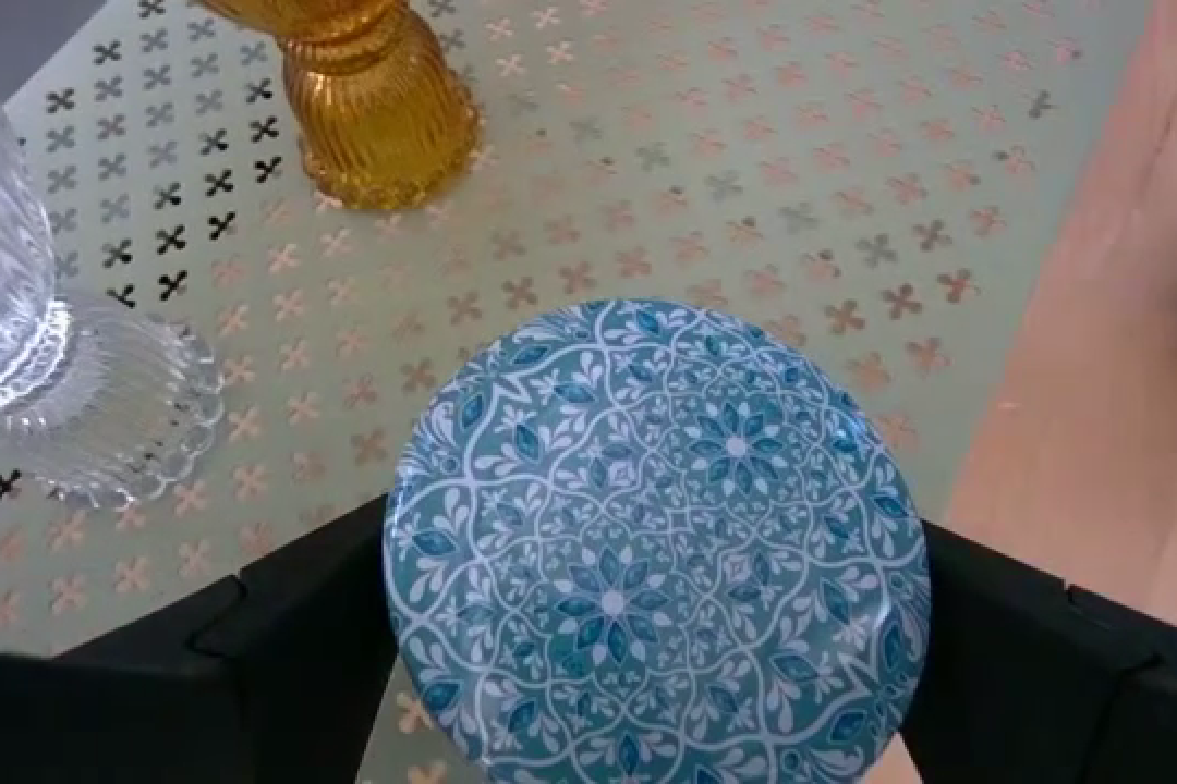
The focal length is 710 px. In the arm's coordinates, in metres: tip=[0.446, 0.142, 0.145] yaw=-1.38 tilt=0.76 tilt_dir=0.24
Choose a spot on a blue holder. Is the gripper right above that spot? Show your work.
Blue holder: at (659, 543)
Spot straight below the gripper: (623, 522)
Offset right in the picture ≈ 0.002 m
Offset up in the picture ≈ -0.010 m
Picture right, in the arm's axes = (cos(yaw), sin(yaw)) = (cos(-1.38), sin(-1.38)) = (0.190, -0.982)
Picture up, in the arm's axes = (-sin(yaw), cos(yaw)) = (0.982, 0.190)
Move = offset right × picture right + offset up × picture up = 0.002 × (0.190, -0.982) + (-0.010) × (0.982, 0.190) = (-0.009, -0.004) m
Goal = tip + move = (0.446, 0.142) + (-0.009, -0.004) = (0.437, 0.138) m
Distance to move = √((-0.009)² + (-0.004)²) = 0.010 m
Lined up (within 0.02 m)? 0.010 < 0.02, so yes
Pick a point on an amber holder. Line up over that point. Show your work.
Amber holder: at (367, 99)
Spot straight below the gripper: (623, 522)
Offset right in the picture ≈ -0.045 m
Offset up in the picture ≈ 0.077 m
Picture right, in the arm's axes = (cos(yaw), sin(yaw)) = (cos(-1.38), sin(-1.38)) = (0.190, -0.982)
Picture up, in the arm's axes = (-sin(yaw), cos(yaw)) = (0.982, 0.190)
Move = offset right × picture right + offset up × picture up = -0.045 × (0.190, -0.982) + 0.077 × (0.982, 0.190) = (0.067, 0.059) m
Goal = tip + move = (0.446, 0.142) + (0.067, 0.059) = (0.513, 0.201) m
Distance to move = √(0.067² + 0.059²) = 0.089 m
Already lined up (within 0.02 m)? 0.089 ≥ 0.02, so no
